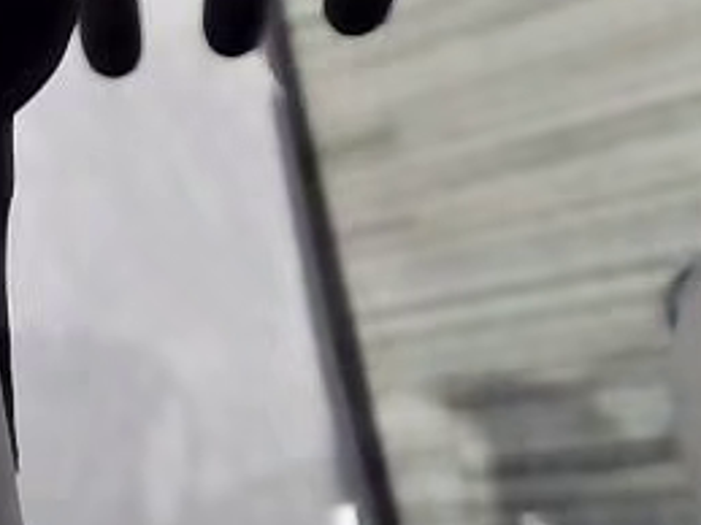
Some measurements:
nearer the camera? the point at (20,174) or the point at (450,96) The point at (20,174).
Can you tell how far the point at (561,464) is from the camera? 22.4 inches.
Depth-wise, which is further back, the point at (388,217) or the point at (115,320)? The point at (388,217).
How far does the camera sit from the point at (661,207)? 21.7 inches.
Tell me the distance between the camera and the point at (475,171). 23.5 inches.
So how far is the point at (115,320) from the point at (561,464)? 12.7 inches.
